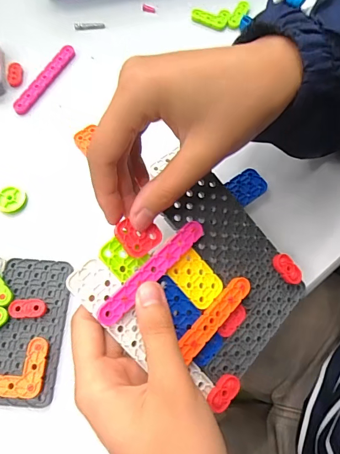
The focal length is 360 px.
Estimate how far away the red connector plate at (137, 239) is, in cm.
22.7
